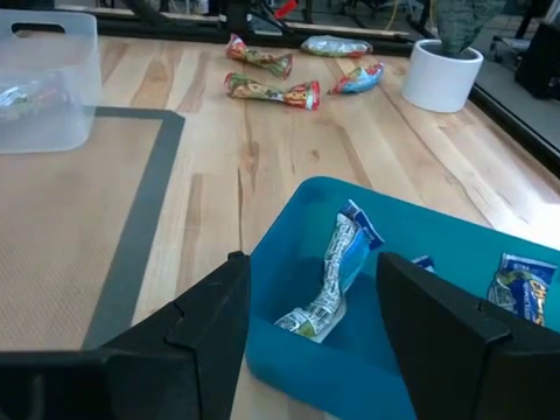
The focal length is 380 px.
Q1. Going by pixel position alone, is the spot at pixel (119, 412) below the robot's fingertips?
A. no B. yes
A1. B. yes

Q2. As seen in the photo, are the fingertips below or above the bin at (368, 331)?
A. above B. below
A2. A. above

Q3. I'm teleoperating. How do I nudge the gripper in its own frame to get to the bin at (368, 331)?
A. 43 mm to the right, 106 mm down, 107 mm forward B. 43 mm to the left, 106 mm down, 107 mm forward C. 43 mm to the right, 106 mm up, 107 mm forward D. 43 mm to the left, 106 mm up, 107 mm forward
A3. A. 43 mm to the right, 106 mm down, 107 mm forward

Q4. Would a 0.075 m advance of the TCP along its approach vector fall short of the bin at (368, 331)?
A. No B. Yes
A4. B. Yes

